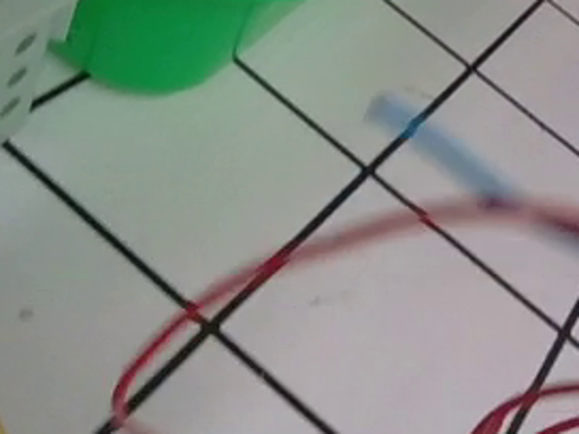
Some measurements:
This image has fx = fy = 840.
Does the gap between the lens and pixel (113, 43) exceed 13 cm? Yep
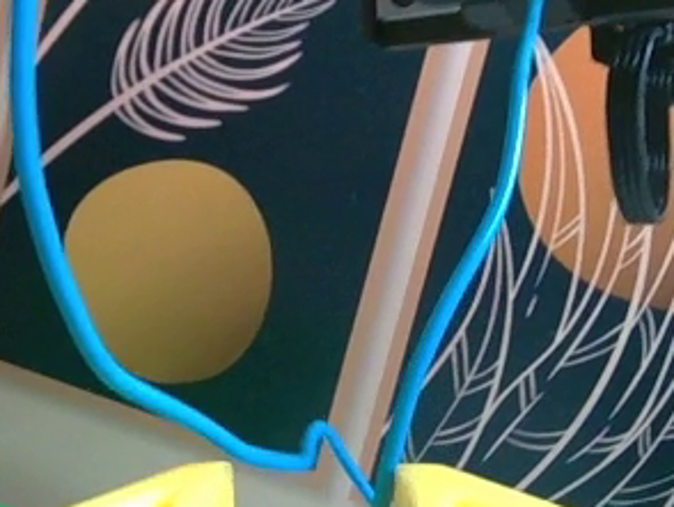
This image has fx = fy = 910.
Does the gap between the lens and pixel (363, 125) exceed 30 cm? Yep
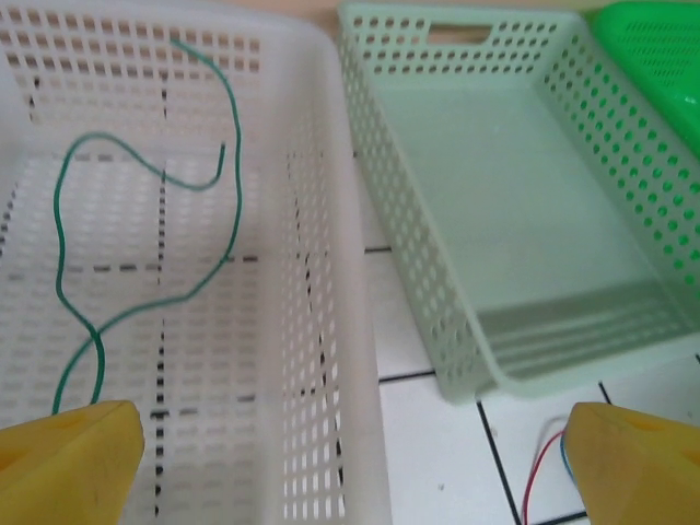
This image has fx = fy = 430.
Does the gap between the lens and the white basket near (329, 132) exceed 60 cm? Nope
